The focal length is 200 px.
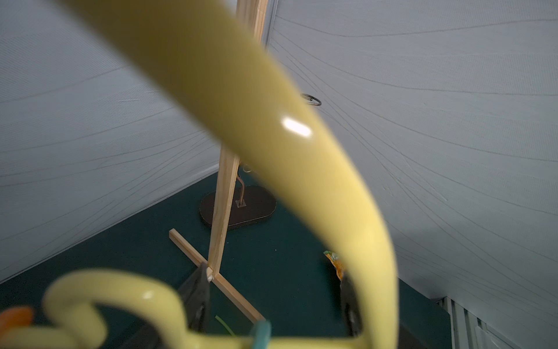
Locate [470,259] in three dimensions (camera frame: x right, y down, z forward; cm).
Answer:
(45.1, 19.7, 45.0)

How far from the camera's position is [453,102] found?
367 millimetres

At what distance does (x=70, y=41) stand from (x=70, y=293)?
1.182 ft

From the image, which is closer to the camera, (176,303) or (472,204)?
(176,303)

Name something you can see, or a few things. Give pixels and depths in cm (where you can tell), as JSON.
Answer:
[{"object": "hanger", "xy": [271, 135]}, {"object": "teal pin", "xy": [260, 332], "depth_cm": 6.0}]

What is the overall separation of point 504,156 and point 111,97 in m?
0.71

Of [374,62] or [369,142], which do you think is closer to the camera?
[374,62]

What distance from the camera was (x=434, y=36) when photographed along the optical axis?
13.67 inches

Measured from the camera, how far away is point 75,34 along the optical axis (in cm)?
26.8

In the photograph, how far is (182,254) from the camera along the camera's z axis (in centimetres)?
42.8

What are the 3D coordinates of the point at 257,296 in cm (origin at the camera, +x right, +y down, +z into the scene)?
(-4.0, 24.6, 40.3)

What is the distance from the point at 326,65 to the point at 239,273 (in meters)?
0.49

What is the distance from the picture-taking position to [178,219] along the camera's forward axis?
0.48 m

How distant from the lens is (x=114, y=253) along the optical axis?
0.40m

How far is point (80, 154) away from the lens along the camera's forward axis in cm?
34.5

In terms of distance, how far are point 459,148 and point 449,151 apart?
0.02 meters

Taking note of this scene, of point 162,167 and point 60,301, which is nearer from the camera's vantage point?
point 60,301

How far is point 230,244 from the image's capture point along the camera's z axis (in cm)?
47.2
